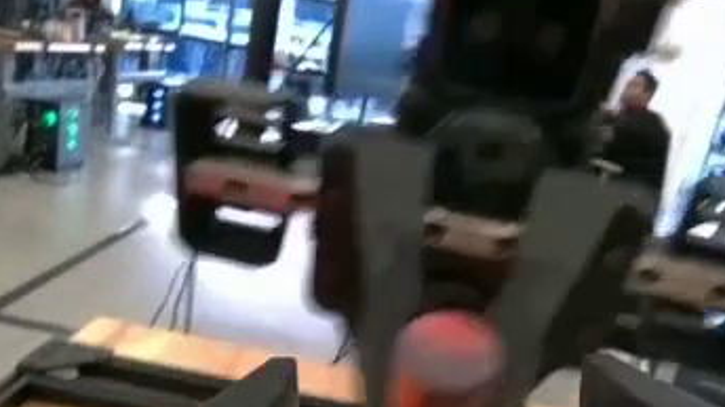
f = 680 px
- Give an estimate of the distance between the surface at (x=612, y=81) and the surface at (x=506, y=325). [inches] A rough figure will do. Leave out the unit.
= 3
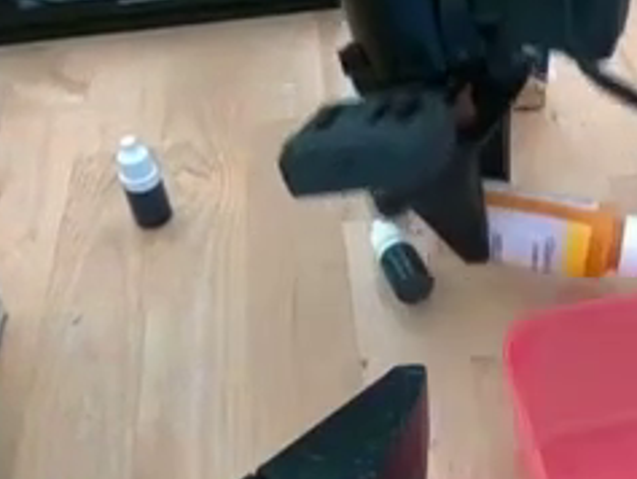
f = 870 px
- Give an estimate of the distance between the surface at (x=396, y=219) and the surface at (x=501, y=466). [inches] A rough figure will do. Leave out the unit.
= 6
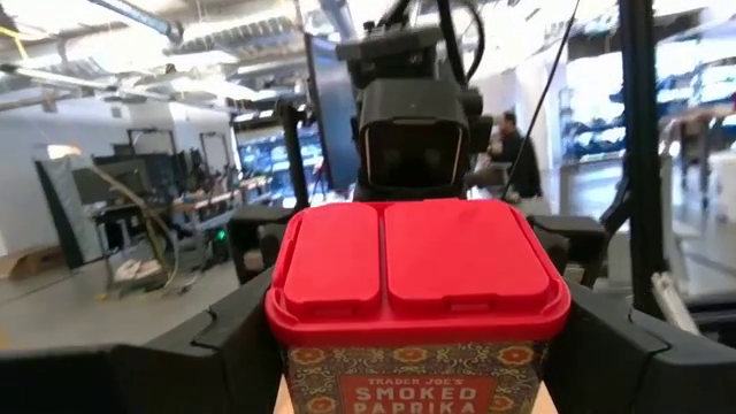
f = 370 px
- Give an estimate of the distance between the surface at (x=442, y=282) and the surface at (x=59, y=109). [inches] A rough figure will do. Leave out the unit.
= 252
